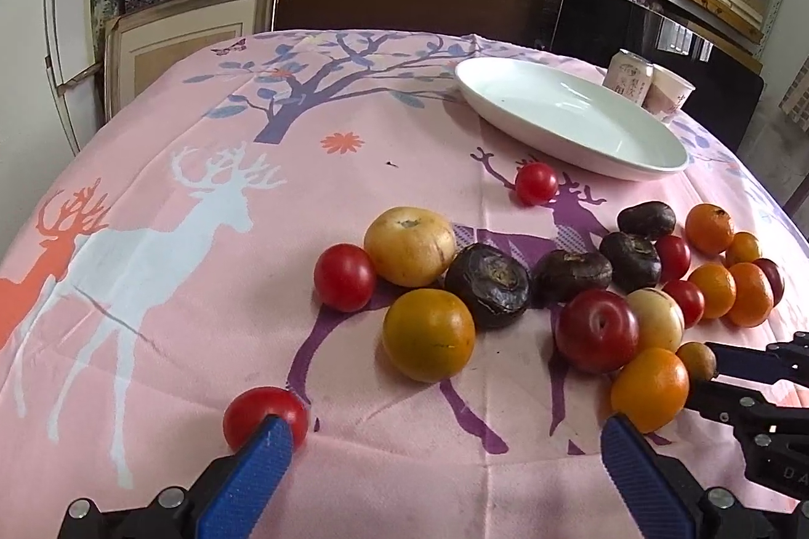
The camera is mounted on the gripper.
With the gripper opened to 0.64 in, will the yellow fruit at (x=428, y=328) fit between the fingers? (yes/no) no
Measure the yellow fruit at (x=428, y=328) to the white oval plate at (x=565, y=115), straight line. 13.6 in
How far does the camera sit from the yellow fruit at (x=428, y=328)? 5.5 in
